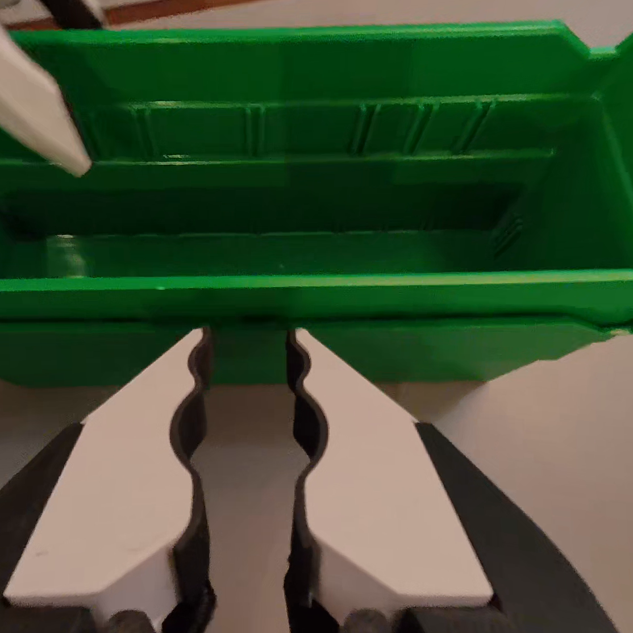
Q: Depth to the inner bin at <297, 253>, please. A rough figure will do. Tell me briefly.
A: Approximately 26 cm.
Q: What is the range offset of the point at <217, 13> behind the grey table at <592, 481>? A rough figure will do. Tell me briefly.
A: About 12 cm further away.
Q: What's the depth of the outer bin at <386, 350> in this frame? A rough figure will do. Tell me briefly.
A: Close to 19 cm.
Q: Note to self: check how much farther the point at <629, 4> is from the camera than the point at <217, 112>. A rough figure will do. Answer in a sentence.
A: The point at <629, 4> sits 23 cm further back.
Q: Depth estimate for the point at <566, 323>, please. A rough figure will do. Answer in a sentence.
A: The depth is 17 cm.
Q: How far off is the outer bin at <386, 350> from the grey table at <592, 481>? A rough figure will do. Tell me briefly.
A: Estimated: 15 cm.
Q: Depth to the point at <207, 158>, please. A rough figure will do. Answer in a sentence.
A: It's about 21 cm away.
